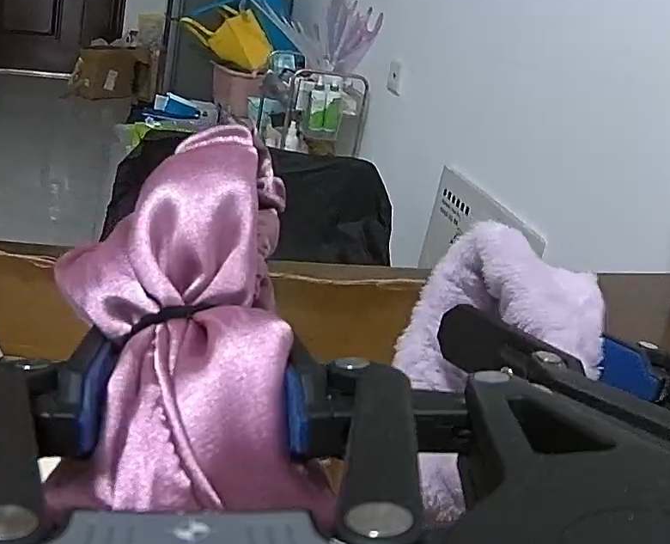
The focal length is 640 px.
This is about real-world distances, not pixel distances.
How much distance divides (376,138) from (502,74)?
0.629 meters

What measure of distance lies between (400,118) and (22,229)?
1377 millimetres

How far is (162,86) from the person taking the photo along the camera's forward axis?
2.797 meters

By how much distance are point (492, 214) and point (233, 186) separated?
120.4 cm

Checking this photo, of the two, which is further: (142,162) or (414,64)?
(414,64)

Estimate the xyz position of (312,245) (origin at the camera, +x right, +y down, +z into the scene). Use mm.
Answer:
(-41, -48, 1154)

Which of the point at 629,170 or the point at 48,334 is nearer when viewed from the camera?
the point at 48,334

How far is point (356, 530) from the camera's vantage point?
0.065m

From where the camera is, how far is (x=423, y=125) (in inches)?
62.82

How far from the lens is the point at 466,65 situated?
1.396 metres

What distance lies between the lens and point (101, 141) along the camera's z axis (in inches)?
121.04

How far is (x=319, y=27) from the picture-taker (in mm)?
2362

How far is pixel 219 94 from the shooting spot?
2586mm

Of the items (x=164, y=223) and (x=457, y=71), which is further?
(x=457, y=71)

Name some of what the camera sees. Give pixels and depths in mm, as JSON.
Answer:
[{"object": "plush", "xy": [517, 283], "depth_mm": 190}, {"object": "pink satin pouch", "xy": [199, 257], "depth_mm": 134}]

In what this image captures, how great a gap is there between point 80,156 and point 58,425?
3.009 m

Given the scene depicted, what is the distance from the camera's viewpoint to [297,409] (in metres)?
0.111

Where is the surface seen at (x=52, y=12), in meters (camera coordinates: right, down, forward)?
(-1.898, -1.768, 3.830)
